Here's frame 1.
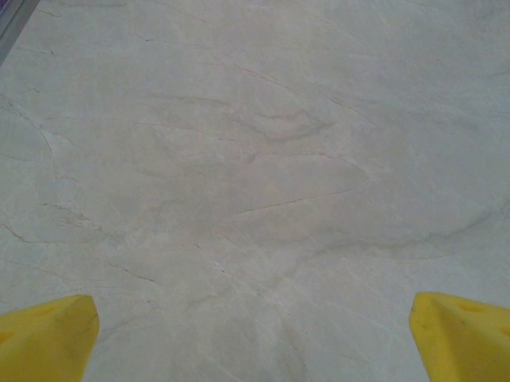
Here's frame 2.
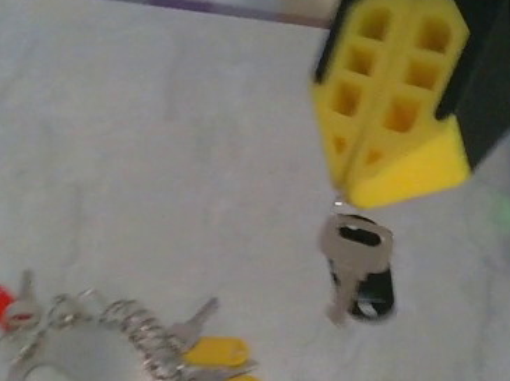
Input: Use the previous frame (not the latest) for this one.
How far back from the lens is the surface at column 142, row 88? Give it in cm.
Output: 30.0 cm.
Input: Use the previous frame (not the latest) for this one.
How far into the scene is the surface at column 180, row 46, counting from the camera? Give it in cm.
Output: 32.6 cm.
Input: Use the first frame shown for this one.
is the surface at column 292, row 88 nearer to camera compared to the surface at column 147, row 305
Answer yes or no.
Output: No.
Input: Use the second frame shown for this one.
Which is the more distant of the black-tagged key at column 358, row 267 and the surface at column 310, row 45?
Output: The surface at column 310, row 45.
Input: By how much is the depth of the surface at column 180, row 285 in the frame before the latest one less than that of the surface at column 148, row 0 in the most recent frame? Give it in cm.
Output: 53.7 cm.
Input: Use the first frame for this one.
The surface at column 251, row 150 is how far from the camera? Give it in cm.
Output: 27.7 cm.
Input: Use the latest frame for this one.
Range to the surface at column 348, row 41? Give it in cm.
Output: 17.4 cm.
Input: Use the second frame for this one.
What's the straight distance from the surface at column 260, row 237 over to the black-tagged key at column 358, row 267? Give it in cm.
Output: 27.7 cm.
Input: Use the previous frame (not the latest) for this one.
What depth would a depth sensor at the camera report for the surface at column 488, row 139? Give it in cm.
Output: 29.4 cm.
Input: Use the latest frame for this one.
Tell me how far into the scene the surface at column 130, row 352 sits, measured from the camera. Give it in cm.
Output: 38.1 cm.
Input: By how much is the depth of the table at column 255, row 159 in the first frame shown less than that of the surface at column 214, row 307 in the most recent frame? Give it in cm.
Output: 13.8 cm.
